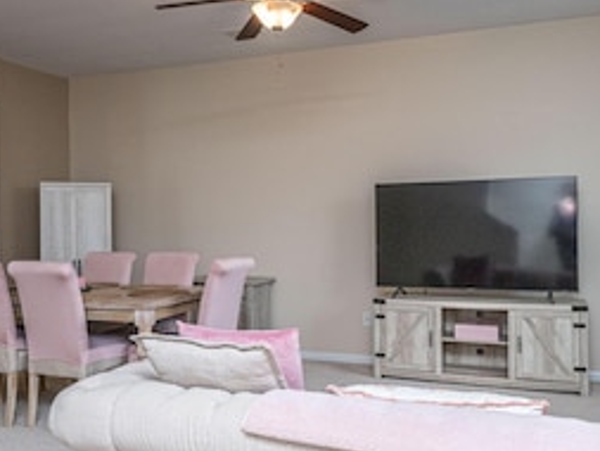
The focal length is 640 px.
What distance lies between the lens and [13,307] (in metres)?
3.75

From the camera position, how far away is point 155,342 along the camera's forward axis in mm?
2022

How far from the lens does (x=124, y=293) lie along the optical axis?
405 centimetres

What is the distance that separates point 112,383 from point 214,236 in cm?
379

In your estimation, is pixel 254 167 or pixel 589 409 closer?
pixel 589 409

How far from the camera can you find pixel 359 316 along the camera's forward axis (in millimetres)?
5306

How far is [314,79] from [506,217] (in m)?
1.98

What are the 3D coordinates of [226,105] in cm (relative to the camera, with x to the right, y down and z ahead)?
(-67, -107, 574)

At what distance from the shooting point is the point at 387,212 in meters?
4.92

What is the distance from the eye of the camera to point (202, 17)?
4.49m

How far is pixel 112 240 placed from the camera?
20.0 ft

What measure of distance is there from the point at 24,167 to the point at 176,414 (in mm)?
4624

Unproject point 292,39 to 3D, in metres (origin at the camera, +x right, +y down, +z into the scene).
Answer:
(-0.07, -1.48, 5.14)

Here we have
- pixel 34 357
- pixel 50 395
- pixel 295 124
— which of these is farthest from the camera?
pixel 295 124

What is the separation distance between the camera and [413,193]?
15.9 ft

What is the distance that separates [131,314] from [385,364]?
2.04 meters

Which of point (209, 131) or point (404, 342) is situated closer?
point (404, 342)

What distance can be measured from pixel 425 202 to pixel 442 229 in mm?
232

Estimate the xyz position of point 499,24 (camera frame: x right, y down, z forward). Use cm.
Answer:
(147, -148, 482)

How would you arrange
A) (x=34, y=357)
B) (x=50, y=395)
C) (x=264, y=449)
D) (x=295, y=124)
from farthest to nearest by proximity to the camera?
(x=295, y=124)
(x=50, y=395)
(x=34, y=357)
(x=264, y=449)

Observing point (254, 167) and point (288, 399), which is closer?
point (288, 399)

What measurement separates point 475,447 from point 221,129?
4649 millimetres

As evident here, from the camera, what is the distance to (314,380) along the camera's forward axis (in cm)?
464
